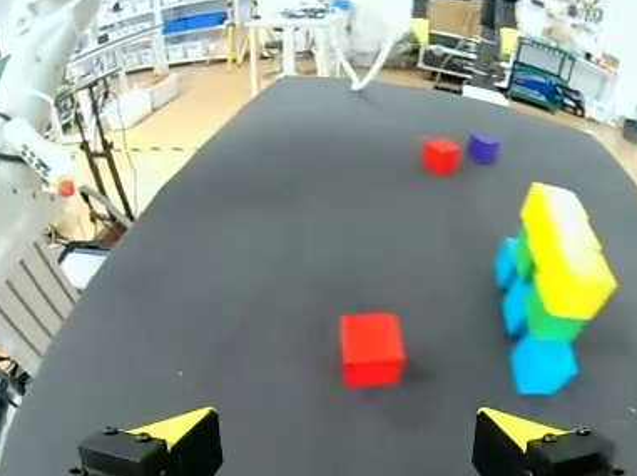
[request] Is the width of the red cube @ <373, 353> shorter than 7cm? Answer in JSON.
[reply] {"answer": true}
[request] To get the red cube @ <373, 353> over to the blue cube @ <544, 364>, would it have to go right or left in the image? Answer in JSON.
[reply] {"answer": "right"}
[request] With respect to the camera, is the blue cube @ <544, 364> moved farther or closer when it's brought to the purple cube @ <485, 147>? Answer in JSON.
[reply] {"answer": "farther"}
[request] If the robot picked up the purple cube @ <485, 147>, which horizontal direction would it need to carry it to reach the red cube @ <373, 353>? Answer in JSON.
[reply] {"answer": "left"}
[request] To get the purple cube @ <485, 147> over to the red cube @ <373, 353>, would it have to move closer to the camera or farther from the camera? Answer in JSON.
[reply] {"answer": "closer"}
[request] As the frame is displayed, does the purple cube @ <485, 147> sit down or up from the blue cube @ <544, 364>? Answer in JSON.
[reply] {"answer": "up"}
